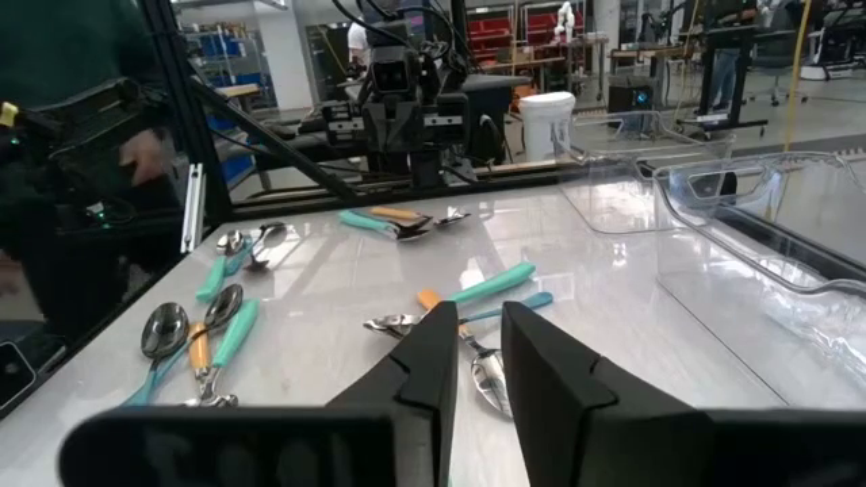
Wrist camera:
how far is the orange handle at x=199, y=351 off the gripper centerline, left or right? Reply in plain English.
Centering the tool tip on the orange handle at x=199, y=351 calls for a sideways translation of 8.4 in to the left.
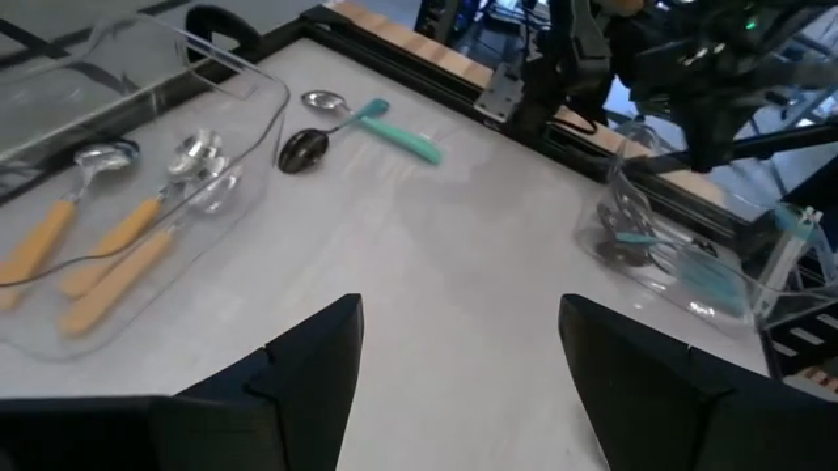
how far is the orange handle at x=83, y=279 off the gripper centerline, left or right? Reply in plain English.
Centering the tool tip on the orange handle at x=83, y=279 calls for a sideways translation of 10.5 in to the left.
